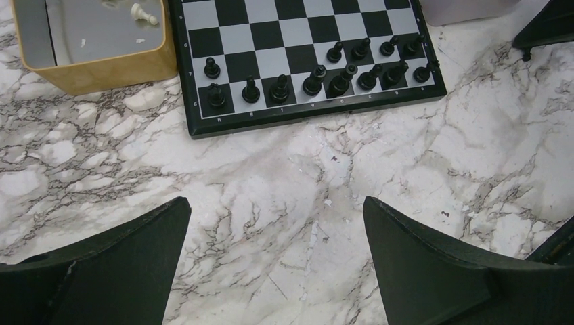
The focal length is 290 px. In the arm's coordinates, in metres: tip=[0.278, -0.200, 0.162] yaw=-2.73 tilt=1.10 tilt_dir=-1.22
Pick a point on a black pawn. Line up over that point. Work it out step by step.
Black pawn: pixel (212, 70)
Going straight down, the gripper lands at: (261, 217)
Offset right in the image ~ -0.052 m
Offset up in the image ~ 0.137 m
Image right, in the arm's axes = (cos(yaw), sin(yaw)) = (cos(-2.73), sin(-2.73)) = (-0.916, -0.400)
Image up, in the arm's axes = (-sin(yaw), cos(yaw)) = (0.400, -0.916)
Move = offset right * image right + offset up * image up = -0.052 * (-0.916, -0.400) + 0.137 * (0.400, -0.916) = (0.102, -0.105) m
Goal = tip + move = (0.278, -0.200) + (0.102, -0.105) = (0.380, -0.305) m
Length of the move = sqrt(0.102**2 + (-0.105)**2) = 0.146 m
Lined up already (within 0.02 m)? 0.146 >= 0.02, so no
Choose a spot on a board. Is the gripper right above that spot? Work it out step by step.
Board: pixel (268, 38)
Going straight down, the gripper lands at: (261, 217)
Offset right in the image ~ 0.002 m
Offset up in the image ~ 0.182 m
Image right, in the arm's axes = (cos(yaw), sin(yaw)) = (cos(-2.73), sin(-2.73)) = (-0.916, -0.400)
Image up, in the arm's axes = (-sin(yaw), cos(yaw)) = (0.400, -0.916)
Move = offset right * image right + offset up * image up = 0.002 * (-0.916, -0.400) + 0.182 * (0.400, -0.916) = (0.071, -0.168) m
Goal = tip + move = (0.278, -0.200) + (0.071, -0.168) = (0.349, -0.368) m
Length of the move = sqrt(0.071**2 + (-0.168)**2) = 0.182 m
Lined up (within 0.02 m)? 0.182 >= 0.02, so no
